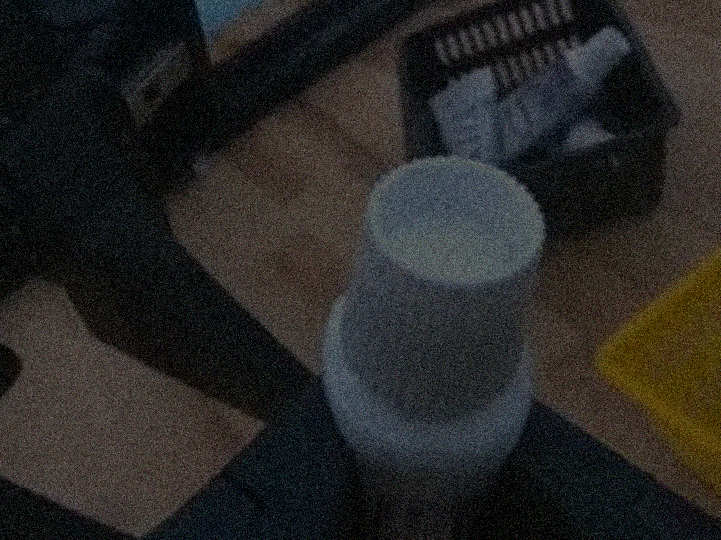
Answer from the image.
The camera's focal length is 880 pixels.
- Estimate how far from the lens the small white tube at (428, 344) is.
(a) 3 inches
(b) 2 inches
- (a)
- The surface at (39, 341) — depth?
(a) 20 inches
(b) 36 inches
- (a)
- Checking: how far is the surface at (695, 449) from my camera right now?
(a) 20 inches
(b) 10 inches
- (b)
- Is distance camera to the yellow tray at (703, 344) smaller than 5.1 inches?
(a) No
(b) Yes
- (a)
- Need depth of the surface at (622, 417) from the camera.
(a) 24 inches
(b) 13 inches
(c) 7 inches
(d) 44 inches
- (b)
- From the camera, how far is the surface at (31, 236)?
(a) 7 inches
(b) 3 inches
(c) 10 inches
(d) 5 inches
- (a)
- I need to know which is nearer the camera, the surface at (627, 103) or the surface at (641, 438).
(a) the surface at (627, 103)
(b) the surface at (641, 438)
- (b)
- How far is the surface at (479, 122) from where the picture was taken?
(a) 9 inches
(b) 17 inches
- (b)
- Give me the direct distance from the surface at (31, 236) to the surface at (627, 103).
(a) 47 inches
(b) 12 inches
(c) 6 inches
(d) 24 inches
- (b)
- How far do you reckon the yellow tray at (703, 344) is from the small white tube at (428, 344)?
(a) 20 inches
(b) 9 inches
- (b)
